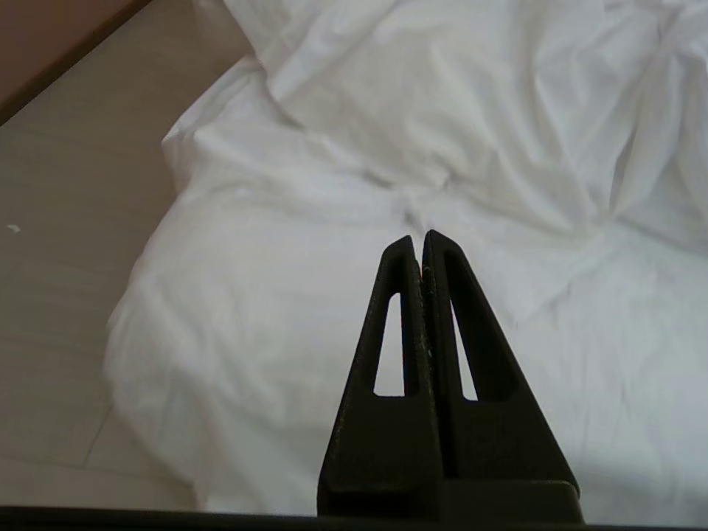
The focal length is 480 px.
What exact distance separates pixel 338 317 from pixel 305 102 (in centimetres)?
26.0

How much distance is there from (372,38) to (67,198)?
947 mm

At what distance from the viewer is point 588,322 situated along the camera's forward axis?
0.458m

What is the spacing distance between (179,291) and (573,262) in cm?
39.3

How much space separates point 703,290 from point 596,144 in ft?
0.754

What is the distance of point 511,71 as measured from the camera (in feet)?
1.681

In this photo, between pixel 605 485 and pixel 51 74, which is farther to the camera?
pixel 51 74

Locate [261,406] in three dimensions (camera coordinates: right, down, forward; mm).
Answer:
(-76, 116, 395)

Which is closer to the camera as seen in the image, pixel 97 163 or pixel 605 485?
pixel 605 485

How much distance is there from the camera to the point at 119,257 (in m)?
1.082

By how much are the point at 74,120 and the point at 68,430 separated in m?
0.892

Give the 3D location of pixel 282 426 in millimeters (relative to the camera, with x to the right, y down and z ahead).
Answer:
(-61, 137, 406)

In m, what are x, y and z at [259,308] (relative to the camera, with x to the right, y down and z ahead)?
(-0.077, 0.035, 0.397)

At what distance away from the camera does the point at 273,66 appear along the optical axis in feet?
1.934

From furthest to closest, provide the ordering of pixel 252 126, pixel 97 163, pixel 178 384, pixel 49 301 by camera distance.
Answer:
pixel 97 163 → pixel 49 301 → pixel 252 126 → pixel 178 384

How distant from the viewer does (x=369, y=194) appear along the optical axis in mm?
484

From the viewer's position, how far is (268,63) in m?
0.597

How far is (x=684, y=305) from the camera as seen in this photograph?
1.701 feet

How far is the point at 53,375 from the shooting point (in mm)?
880

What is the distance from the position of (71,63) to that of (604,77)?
5.107 feet

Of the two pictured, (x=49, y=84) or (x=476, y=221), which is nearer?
(x=476, y=221)

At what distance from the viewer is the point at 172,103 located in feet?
4.906

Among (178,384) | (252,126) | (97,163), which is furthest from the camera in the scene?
(97,163)
